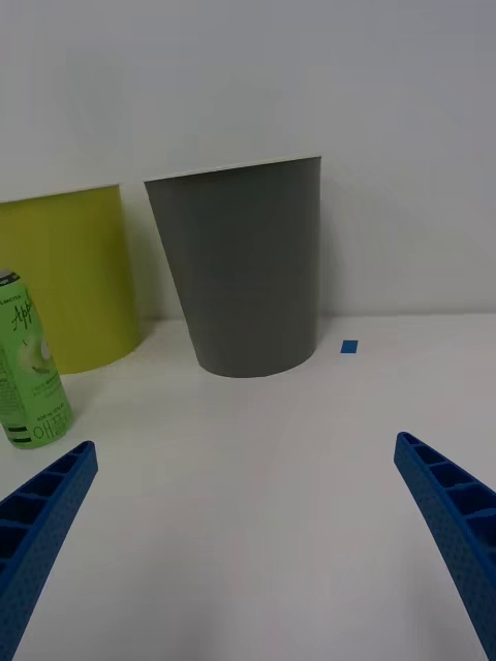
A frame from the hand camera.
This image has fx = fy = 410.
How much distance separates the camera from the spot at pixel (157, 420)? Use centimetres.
41.6 centimetres
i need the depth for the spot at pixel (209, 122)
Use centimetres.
54.4 centimetres
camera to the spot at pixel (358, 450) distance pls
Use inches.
13.2 inches
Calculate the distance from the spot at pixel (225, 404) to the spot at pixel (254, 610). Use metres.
0.219 metres
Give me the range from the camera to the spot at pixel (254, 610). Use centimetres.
22.6 centimetres
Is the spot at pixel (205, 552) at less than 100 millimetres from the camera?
no
